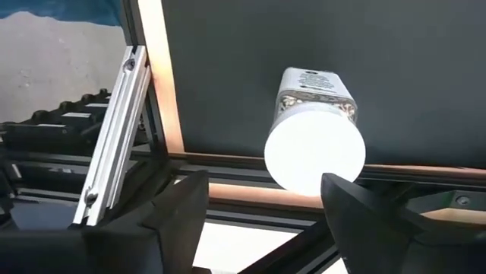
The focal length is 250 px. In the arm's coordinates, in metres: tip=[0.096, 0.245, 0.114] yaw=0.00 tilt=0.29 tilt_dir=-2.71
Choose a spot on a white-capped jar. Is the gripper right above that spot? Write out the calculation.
White-capped jar: pixel (314, 130)
Spot straight below the gripper: (270, 171)
Gap right in the picture ≈ 0.018 m
Gap up in the picture ≈ 0.022 m
Picture right, in the arm's axes = (cos(yaw), sin(yaw)) = (cos(0.00), sin(0.00)) = (1.000, 0.000)
Picture up, in the arm's axes = (-sin(yaw), cos(yaw)) = (0.000, 1.000)
Move = gap right * picture right + gap up * picture up = 0.018 * (1.000, 0.000) + 0.022 * (0.000, 1.000) = (0.018, 0.022) m
New position = tip + move = (0.096, 0.245) + (0.018, 0.022) = (0.114, 0.267) m
Length of the move = sqrt(0.018^2 + 0.022^2) = 0.028 m
Lined up (within 0.02 m)? 0.028 >= 0.02, so no
